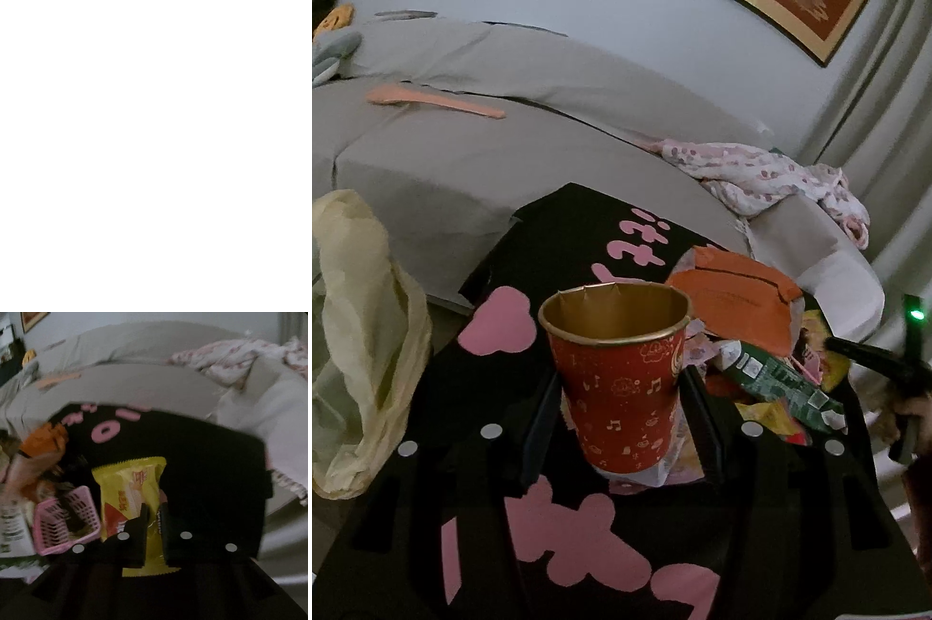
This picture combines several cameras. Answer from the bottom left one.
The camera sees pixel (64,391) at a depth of 54.3 cm.
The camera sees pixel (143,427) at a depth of 24.5 cm.
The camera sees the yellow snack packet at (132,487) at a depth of 13.0 cm.
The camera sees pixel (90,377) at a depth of 58.5 cm.
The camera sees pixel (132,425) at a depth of 25.4 cm.
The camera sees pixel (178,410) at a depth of 35.4 cm.
